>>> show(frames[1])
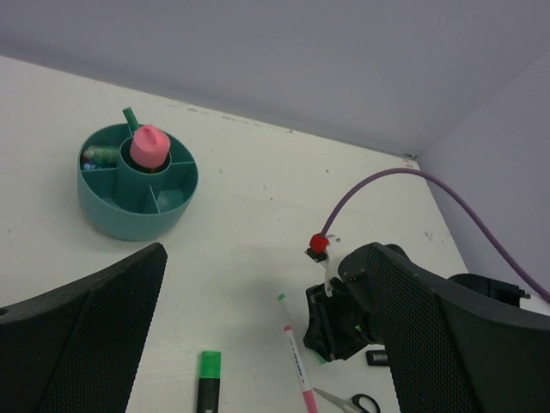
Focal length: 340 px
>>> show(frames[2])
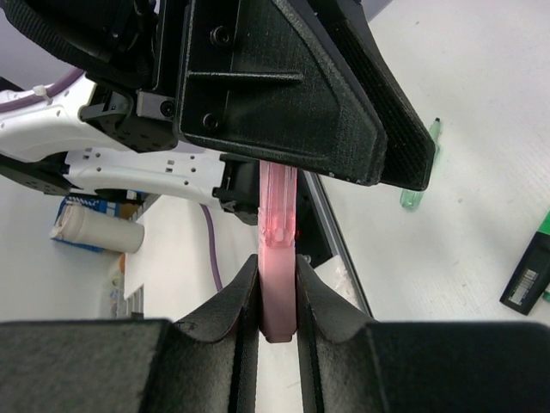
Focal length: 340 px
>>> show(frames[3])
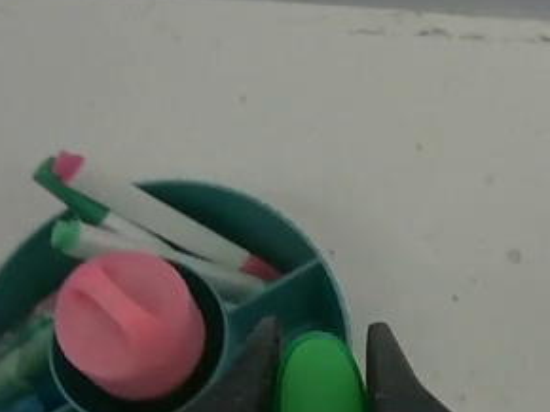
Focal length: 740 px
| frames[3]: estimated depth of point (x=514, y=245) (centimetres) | 38.8 |
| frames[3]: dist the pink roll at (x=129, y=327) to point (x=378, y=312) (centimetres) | 18.7 |
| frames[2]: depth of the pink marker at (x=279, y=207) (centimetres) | 11.6 |
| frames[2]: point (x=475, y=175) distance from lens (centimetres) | 36.7 |
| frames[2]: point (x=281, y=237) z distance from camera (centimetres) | 11.5 |
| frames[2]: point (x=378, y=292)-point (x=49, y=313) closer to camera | point (x=378, y=292) |
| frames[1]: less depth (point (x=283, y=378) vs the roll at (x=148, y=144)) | roll at (x=148, y=144) |
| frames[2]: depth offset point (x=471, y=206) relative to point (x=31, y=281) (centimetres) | -172.2 |
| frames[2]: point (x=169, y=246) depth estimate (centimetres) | 76.6 |
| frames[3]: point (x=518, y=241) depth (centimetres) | 38.9 |
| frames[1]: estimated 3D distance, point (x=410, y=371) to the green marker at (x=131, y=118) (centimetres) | 45.6 |
